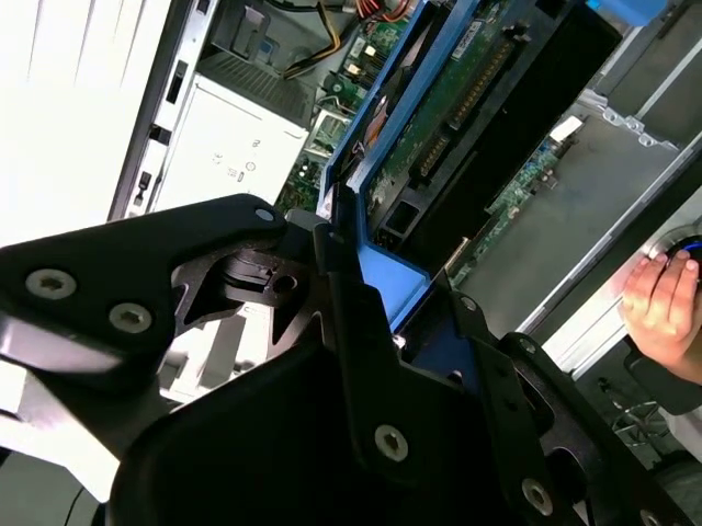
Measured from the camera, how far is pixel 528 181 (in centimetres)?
46.5

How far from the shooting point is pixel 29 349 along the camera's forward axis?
0.062 m

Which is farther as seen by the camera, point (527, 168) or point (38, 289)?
point (527, 168)

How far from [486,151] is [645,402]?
7.214 ft

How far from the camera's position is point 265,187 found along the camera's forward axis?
0.309 metres

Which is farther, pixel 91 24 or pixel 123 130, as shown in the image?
pixel 91 24

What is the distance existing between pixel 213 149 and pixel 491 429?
10.50 inches

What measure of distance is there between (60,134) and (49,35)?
0.302ft

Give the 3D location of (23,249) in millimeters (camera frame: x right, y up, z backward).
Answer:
(-52, 2, -68)

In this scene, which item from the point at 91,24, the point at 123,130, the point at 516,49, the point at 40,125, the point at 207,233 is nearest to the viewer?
the point at 207,233

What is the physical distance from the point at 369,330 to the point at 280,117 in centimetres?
23.1

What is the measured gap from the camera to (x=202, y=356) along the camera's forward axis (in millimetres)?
591

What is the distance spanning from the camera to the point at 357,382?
7.2 cm

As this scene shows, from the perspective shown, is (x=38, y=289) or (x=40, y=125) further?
(x=40, y=125)

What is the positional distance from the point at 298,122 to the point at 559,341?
502mm

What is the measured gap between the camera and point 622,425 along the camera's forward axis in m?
1.900

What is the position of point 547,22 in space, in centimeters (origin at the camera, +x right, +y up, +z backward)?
(5.1, 6.1, -10.9)

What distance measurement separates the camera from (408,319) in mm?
139

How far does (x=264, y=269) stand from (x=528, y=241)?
15.77 inches

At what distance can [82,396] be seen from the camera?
0.064 meters

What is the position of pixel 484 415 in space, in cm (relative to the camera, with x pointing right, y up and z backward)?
(2.6, -3.0, -8.2)

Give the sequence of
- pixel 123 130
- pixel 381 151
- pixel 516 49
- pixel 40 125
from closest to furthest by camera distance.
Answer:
pixel 516 49
pixel 381 151
pixel 123 130
pixel 40 125

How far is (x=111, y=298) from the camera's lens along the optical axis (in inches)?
2.68
